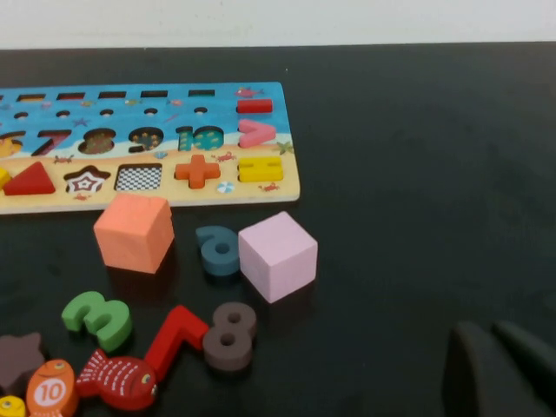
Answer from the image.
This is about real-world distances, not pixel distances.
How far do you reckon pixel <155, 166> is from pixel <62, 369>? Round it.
21 cm
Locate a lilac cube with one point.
<276, 254>
